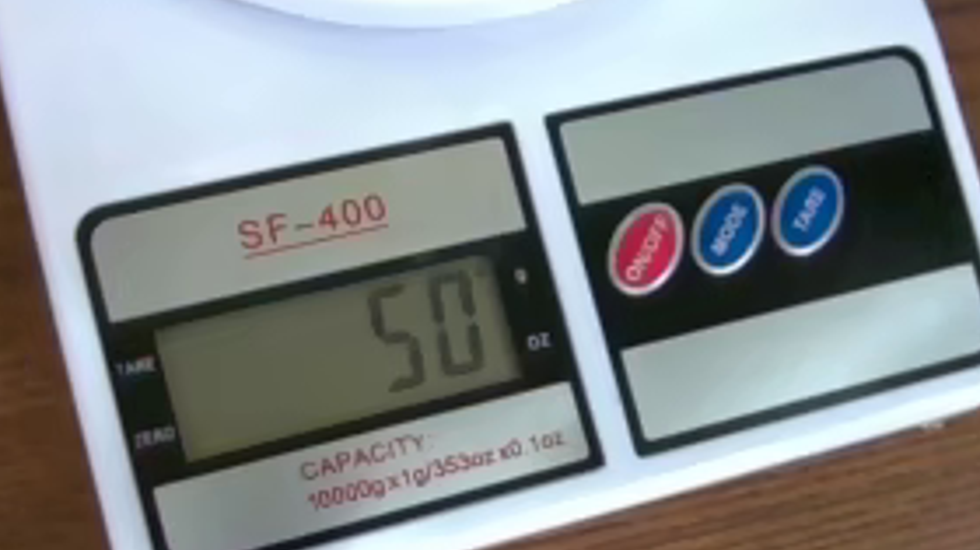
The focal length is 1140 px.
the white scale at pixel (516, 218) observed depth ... 0.179 m
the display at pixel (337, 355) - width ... 0.020 m
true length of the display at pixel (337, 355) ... 0.052 m
